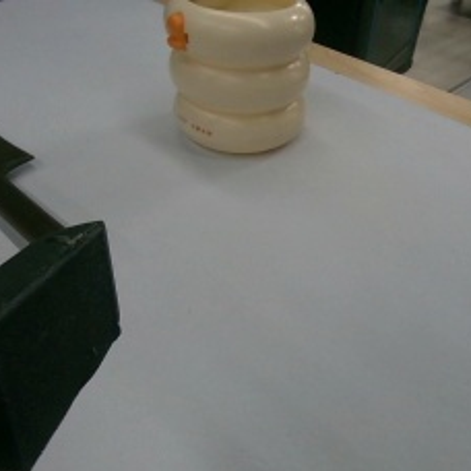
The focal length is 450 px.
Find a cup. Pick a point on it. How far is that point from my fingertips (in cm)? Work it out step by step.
Where the fingertips would meet: pixel (328, 273), depth ≈ 11.2 cm
Cup: pixel (238, 73), depth ≈ 29.7 cm
Forward = object depth - fingertip depth = 29.7 - 11.2 = 18.5 cm
Right of the fingertips ≈ -4.5 cm
Down from the fingertips ≈ -12.2 cm
Total distance = sqrt(forward^2 + right^2 + down^2) = sqrt(18.5^2 + (-4.5)^2 + (-12.2)^2) = 22.6 cm
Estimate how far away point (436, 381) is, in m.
0.21
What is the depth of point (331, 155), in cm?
35.1
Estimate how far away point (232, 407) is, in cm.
19.5
